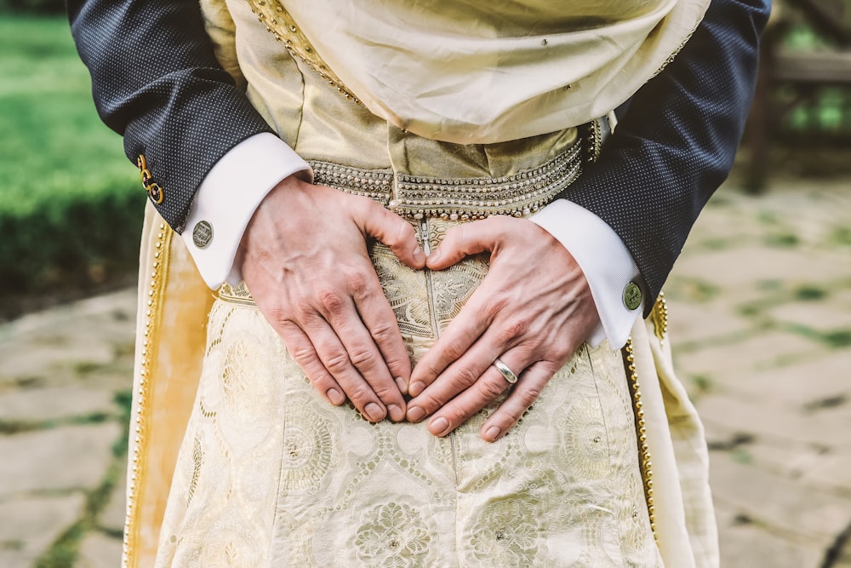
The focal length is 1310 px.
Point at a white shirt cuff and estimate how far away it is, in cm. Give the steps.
Pixel: (235, 202)
Edges: (197, 266), (274, 135)
Apparent size = √((274 - 197)² + (266 - 135)²) = 152 px
Real size ≈ 10.6 cm
Depth = focal length × real size / apparent size = 1310 × 10.6 / 152 = 91.4 cm
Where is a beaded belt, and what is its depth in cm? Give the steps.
Pixel: (458, 191)
Edges: (317, 183), (578, 175)
Apparent size = √((578 - 317)² + (183 - 175)²) = 261 px
Real size ≈ 18.6 cm
Depth = focal length × real size / apparent size = 1310 × 18.6 / 261 = 93.4 cm
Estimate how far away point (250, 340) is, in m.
0.93
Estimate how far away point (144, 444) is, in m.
1.08
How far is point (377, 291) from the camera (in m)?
0.90
